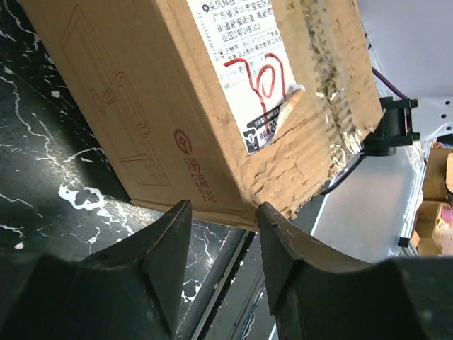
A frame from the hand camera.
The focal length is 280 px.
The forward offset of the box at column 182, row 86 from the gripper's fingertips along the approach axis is 30 mm.
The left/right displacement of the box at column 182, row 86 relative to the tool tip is 19 mm to the left.
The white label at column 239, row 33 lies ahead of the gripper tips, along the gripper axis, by 59 mm.
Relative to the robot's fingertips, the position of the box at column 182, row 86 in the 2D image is higher.
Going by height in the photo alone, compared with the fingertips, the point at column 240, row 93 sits higher.
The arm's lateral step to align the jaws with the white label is 7 mm to the right.
